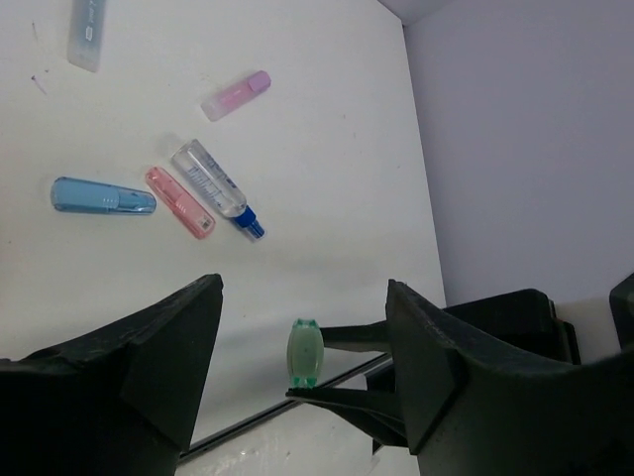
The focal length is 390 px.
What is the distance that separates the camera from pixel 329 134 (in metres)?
0.610

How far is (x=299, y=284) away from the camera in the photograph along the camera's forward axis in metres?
0.513

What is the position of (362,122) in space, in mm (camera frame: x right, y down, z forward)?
(80, -211, 691)

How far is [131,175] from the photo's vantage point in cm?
36.3

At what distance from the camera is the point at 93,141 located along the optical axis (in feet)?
1.121

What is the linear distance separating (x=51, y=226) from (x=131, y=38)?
0.205m

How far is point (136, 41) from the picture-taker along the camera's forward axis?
1.266 feet

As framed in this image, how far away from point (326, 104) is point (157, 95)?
0.293 meters

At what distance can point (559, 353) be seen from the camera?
17.3 cm

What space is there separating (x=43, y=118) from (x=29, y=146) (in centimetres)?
2.7

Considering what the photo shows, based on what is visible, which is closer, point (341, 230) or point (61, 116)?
point (61, 116)

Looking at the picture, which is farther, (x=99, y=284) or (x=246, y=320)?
(x=246, y=320)

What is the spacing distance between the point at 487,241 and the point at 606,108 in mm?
314

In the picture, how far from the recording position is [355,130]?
2.198 feet

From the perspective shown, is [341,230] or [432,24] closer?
[341,230]

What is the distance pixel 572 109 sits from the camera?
28.20 inches

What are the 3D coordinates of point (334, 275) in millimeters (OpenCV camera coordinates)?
(25, 49, 571)
